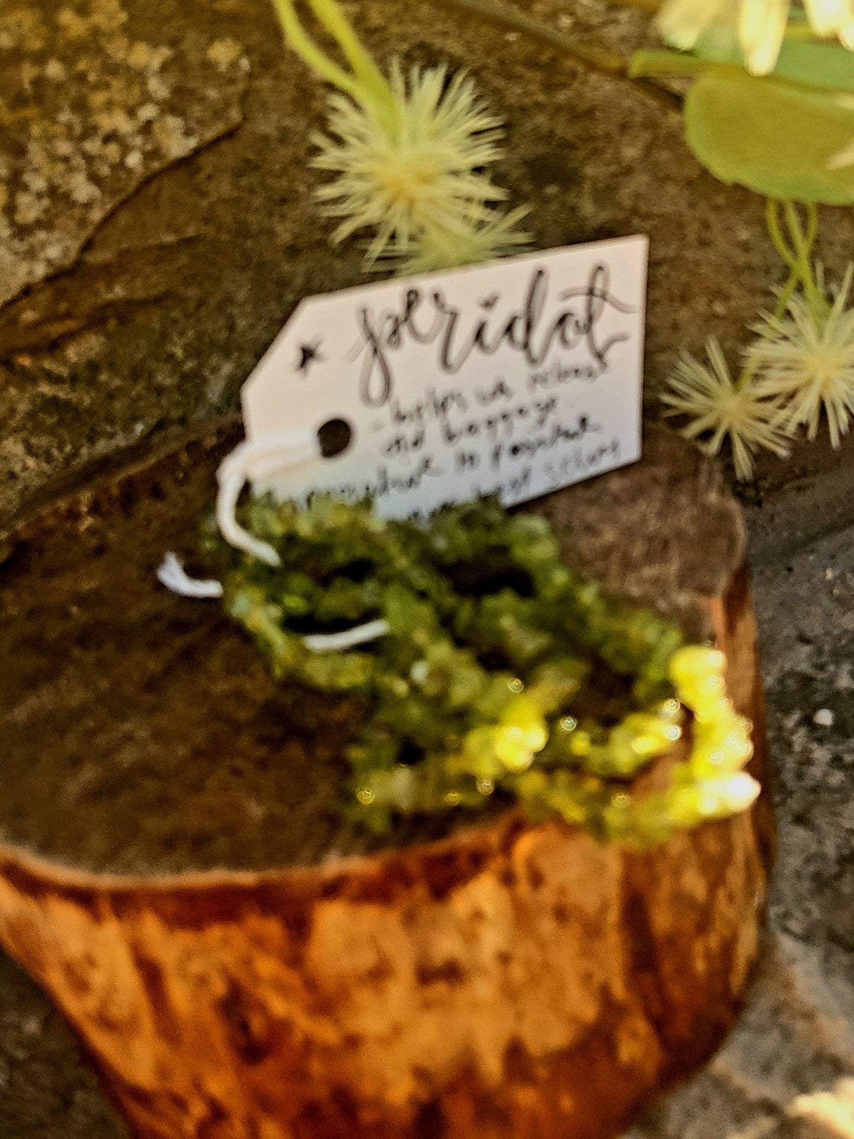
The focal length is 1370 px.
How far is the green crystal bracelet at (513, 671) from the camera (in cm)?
20.4
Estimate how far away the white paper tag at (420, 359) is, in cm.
23.3
